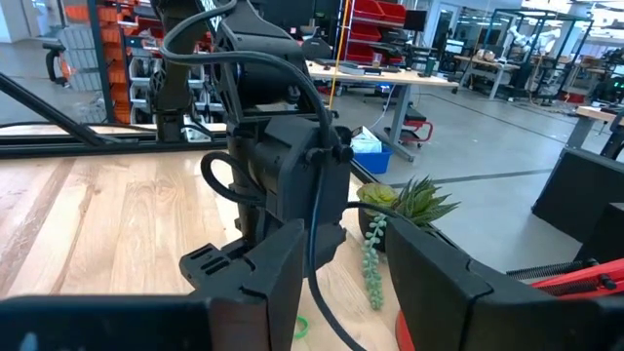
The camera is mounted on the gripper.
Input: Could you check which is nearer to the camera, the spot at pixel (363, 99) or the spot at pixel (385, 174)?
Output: The spot at pixel (385, 174)
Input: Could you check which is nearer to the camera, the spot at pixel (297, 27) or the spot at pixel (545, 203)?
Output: The spot at pixel (545, 203)
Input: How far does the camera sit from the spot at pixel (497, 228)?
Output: 2.11 m
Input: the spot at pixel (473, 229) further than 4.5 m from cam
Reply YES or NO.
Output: NO
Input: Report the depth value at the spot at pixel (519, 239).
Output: 2.03 m
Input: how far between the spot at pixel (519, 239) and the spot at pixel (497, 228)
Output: 0.14 m
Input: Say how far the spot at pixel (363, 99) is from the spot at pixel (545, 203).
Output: 2.71 m
